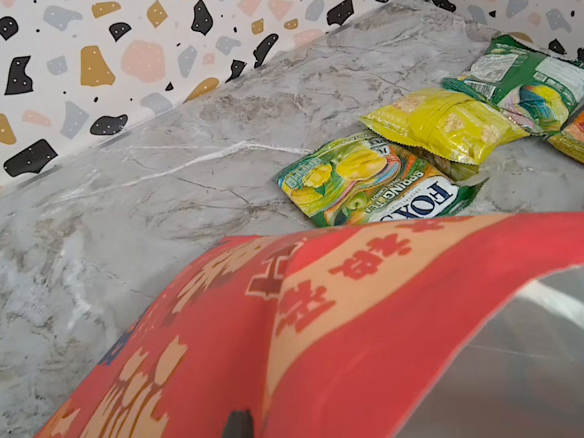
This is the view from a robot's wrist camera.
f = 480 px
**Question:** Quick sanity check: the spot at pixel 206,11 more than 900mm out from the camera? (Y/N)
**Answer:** N

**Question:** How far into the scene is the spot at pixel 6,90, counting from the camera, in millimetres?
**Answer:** Judging by eye, the spot at pixel 6,90 is 496mm from the camera.

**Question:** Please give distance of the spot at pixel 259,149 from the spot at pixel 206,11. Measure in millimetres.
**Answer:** The distance separating the spot at pixel 259,149 and the spot at pixel 206,11 is roughly 198mm.

